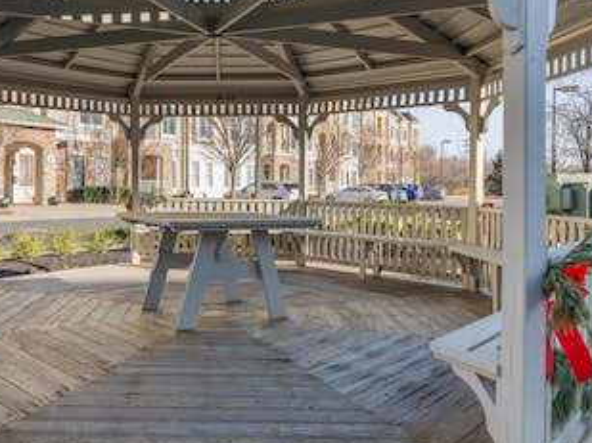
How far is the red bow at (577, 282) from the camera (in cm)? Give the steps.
Opposite edges: (549, 292), (589, 292)
Real size: about 15.7 cm
Size in the image = 589 - 549 = 40 px
Focal length: about 570 px
Distance from the camera = focal length * real size / size in the image = 570 * 15.7 / 40 = 223.7 cm
